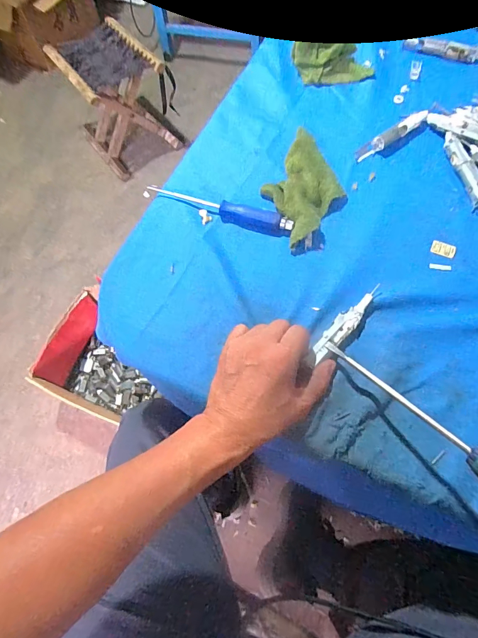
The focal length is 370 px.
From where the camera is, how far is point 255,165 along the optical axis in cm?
49.0

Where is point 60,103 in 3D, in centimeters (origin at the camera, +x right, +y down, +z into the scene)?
(-73.4, -88.7, 151.5)

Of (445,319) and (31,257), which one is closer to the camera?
(445,319)

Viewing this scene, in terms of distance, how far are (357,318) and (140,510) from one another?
262 mm

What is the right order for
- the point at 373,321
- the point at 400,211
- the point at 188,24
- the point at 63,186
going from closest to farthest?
1. the point at 373,321
2. the point at 400,211
3. the point at 63,186
4. the point at 188,24

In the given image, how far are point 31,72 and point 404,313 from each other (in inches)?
73.24

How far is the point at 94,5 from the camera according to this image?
1.59 m

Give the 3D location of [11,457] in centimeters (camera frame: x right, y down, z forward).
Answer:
(-59.1, 35.8, 95.4)

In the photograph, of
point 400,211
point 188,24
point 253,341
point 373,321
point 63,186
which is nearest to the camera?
point 253,341

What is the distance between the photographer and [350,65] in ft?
1.78

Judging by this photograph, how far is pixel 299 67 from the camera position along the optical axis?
55.4cm

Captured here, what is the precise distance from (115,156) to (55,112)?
439 millimetres

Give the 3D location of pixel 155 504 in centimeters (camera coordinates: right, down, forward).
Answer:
(-6.2, 13.8, 27.5)

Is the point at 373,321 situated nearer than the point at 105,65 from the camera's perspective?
Yes

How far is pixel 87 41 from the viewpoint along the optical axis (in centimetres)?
117.1

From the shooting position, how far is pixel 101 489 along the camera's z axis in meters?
0.28

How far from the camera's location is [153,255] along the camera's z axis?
1.428 ft

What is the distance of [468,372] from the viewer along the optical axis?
362 mm

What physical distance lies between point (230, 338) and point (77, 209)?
113.5cm

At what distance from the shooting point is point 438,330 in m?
0.38

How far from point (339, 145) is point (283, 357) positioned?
1.120ft

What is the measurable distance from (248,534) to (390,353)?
0.69 m

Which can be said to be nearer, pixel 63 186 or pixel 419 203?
pixel 419 203
